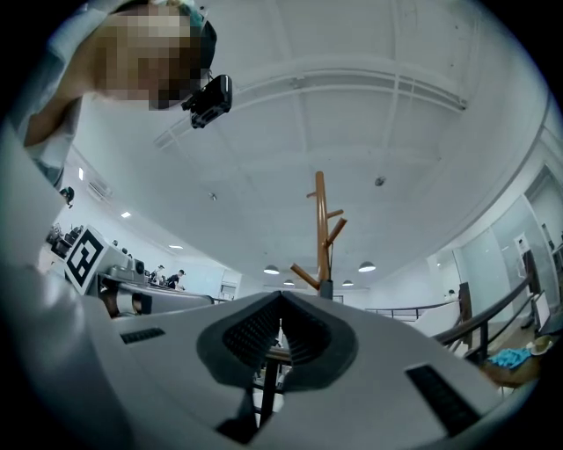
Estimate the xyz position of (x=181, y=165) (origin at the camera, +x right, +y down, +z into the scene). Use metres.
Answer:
(-2.269, -1.387, 2.447)

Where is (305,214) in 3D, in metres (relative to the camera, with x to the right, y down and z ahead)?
(0.658, -0.340, 3.561)

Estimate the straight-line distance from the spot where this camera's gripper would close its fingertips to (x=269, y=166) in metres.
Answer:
2.78

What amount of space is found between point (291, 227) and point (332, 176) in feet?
6.65

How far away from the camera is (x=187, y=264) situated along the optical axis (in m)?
5.88

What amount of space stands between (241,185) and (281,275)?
15.986 feet

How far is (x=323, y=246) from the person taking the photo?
1.132 feet

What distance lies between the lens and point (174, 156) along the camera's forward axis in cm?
219.3

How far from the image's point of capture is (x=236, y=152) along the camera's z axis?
2.33 meters

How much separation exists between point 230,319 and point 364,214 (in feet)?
12.88

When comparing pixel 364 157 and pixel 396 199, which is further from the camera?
pixel 396 199

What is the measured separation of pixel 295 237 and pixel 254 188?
7.288ft

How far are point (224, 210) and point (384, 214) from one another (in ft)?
15.03

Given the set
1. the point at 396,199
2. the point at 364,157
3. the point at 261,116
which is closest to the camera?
the point at 261,116

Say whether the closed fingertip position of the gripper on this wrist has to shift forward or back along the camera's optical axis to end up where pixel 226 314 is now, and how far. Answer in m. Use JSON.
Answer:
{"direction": "back", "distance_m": 0.043}

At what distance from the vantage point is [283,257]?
5.66 metres

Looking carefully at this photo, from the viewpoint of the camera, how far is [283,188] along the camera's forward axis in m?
3.00

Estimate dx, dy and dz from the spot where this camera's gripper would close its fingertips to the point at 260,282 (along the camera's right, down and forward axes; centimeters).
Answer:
(-105.2, 282.8, 636.3)

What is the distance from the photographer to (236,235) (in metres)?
4.40

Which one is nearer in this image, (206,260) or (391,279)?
(391,279)

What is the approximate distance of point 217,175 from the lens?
9.195 ft

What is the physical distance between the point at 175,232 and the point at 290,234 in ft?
10.96

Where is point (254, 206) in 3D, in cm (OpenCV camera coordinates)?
(-73.7, -53.8, 358.2)

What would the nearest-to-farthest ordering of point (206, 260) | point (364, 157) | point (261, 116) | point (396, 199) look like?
point (261, 116) < point (364, 157) < point (396, 199) < point (206, 260)

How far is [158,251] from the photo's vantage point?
5.37 meters

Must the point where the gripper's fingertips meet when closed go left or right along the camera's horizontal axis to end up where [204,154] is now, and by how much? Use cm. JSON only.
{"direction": "left", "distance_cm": 158.8}
